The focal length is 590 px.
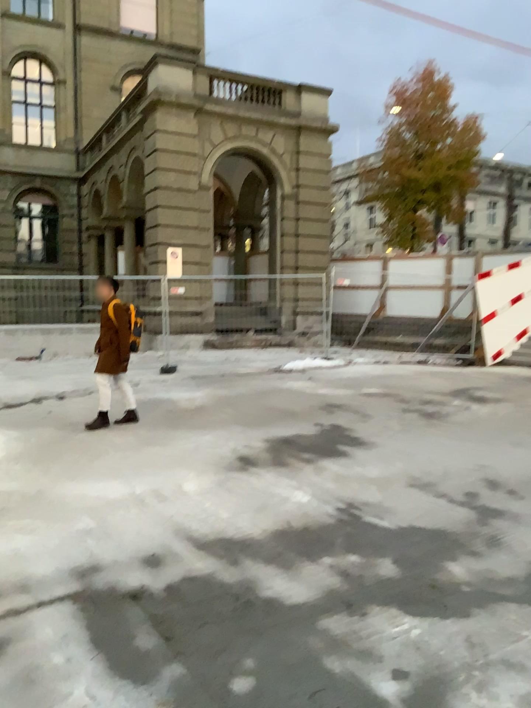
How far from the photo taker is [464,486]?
4449 mm

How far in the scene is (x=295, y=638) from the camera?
2.53m

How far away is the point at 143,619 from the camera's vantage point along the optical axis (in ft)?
8.88

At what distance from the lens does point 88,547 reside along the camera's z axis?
351 centimetres

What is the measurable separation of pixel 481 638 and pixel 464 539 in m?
1.07

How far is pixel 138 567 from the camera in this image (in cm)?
325

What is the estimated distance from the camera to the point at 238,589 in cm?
297

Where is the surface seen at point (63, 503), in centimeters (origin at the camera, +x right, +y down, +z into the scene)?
(-146, 114, 427)

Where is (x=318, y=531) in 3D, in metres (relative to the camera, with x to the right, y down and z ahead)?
(0.34, 1.17, 3.73)

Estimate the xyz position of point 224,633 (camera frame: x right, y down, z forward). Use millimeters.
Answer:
(-177, 1259, 2578)

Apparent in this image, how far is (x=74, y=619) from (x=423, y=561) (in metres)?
1.85

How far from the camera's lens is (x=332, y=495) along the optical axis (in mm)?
4398

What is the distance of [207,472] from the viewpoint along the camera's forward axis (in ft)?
16.3

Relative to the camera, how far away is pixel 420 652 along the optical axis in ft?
7.96
